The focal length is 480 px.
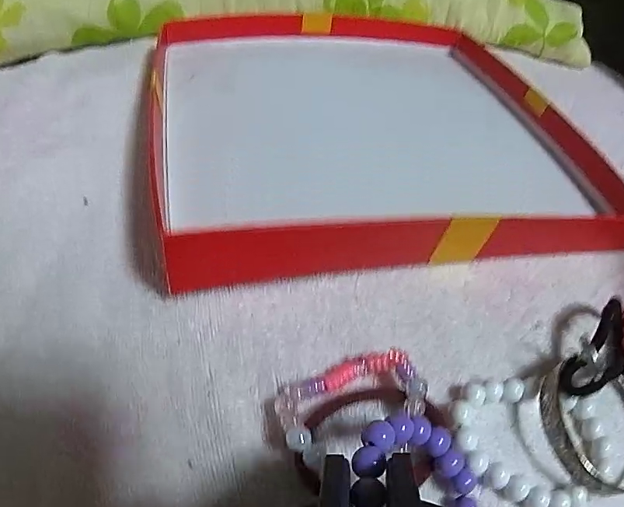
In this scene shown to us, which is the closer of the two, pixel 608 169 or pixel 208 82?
pixel 608 169

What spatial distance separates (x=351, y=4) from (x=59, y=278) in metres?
0.372

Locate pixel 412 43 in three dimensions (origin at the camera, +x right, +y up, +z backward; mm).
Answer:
(86, 197, -404)

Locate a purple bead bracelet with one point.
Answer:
[423,438]

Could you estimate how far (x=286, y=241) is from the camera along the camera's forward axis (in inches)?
7.03

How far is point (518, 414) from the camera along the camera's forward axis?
164 millimetres

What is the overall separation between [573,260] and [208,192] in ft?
0.632

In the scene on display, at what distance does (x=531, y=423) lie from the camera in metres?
0.161

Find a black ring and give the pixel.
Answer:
(601, 338)

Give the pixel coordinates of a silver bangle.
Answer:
[575, 442]

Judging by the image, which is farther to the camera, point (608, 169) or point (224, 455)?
point (608, 169)

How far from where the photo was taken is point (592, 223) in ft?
0.712

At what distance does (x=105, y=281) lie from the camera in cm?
18.9

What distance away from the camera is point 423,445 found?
14.4 cm

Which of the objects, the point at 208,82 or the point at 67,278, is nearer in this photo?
the point at 67,278

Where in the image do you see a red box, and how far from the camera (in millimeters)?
(406, 253), 200 millimeters

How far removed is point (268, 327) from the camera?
0.181 metres

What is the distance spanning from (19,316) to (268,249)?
0.358 ft

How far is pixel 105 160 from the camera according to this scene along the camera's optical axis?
0.820 ft

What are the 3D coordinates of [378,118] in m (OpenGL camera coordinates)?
(0.040, 0.087, -0.293)

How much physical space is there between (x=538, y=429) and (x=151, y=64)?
0.360 m

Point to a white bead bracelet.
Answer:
(505, 434)
